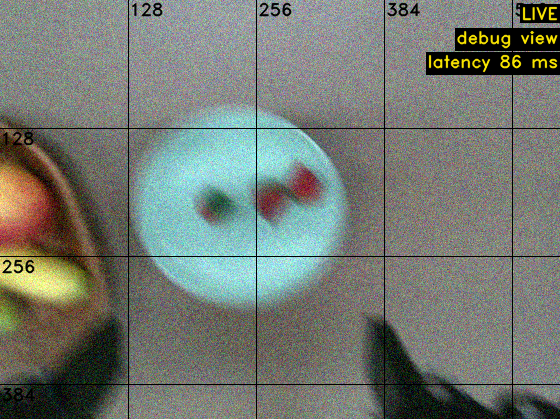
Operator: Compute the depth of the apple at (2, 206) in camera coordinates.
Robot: ~13.3 inches
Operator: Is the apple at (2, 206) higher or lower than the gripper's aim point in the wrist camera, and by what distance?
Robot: 0.7 inches up
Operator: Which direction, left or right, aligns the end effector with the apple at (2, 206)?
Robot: left
